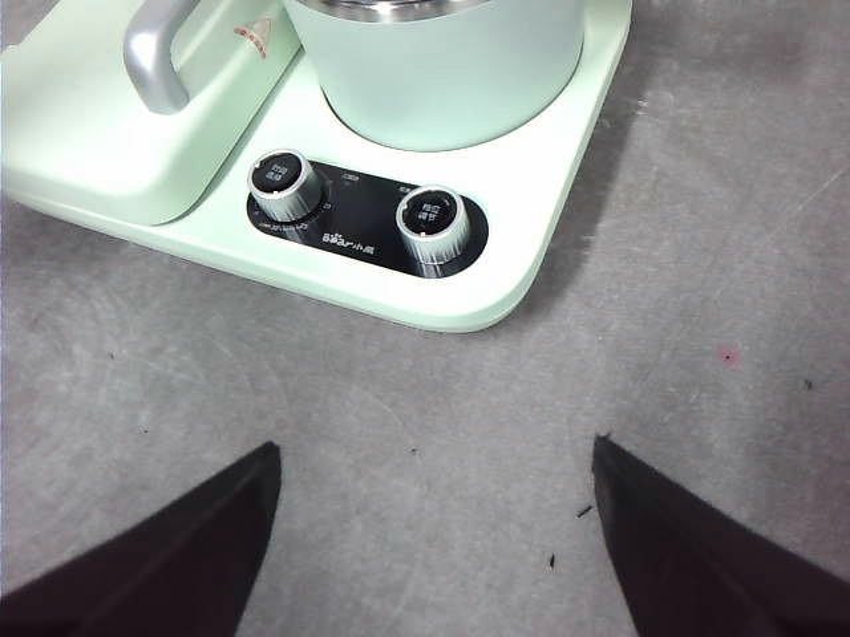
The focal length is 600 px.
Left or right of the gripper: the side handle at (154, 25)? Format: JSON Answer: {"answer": "left"}
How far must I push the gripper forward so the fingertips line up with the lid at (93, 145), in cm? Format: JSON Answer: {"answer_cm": 22.7}
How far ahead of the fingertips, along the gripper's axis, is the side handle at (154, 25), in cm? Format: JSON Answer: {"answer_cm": 22.4}
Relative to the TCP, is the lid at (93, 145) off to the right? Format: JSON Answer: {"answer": false}
